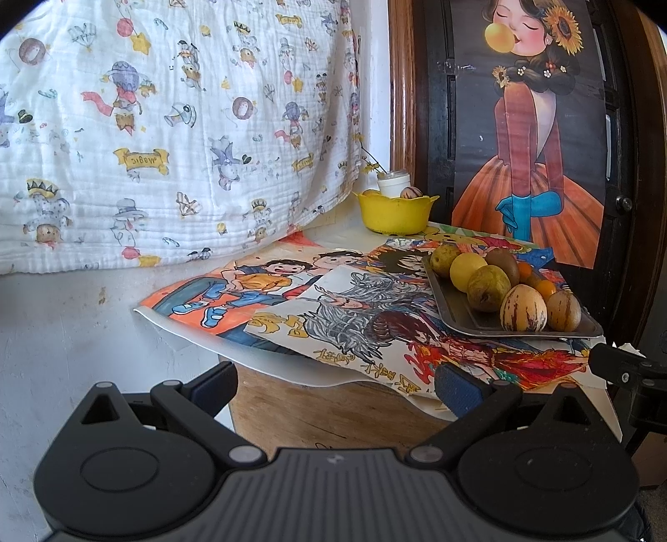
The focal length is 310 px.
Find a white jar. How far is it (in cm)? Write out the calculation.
Pixel: (392, 183)
Opposite edges: (378, 186), (410, 182)
Size in the image = √((410 − 378)² + (186 − 182)²) = 32 px
Real size ≈ 7.6 cm
Depth = focal length × real size / size in the image = 310 × 7.6 / 32 = 73.6 cm
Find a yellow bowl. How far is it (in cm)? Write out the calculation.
Pixel: (385, 215)
Opposite edges: (361, 213), (429, 215)
Size in the image = √((429 − 361)² + (215 − 213)²) = 68 px
Real size ≈ 16.4 cm
Depth = focal length × real size / size in the image = 310 × 16.4 / 68 = 74.8 cm
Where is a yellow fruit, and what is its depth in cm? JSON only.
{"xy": [466, 262], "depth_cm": 37.8}
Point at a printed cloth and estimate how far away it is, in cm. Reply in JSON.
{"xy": [163, 132], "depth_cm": 27.7}
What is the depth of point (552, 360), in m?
0.235
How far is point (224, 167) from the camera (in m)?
0.368
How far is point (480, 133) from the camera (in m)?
0.881
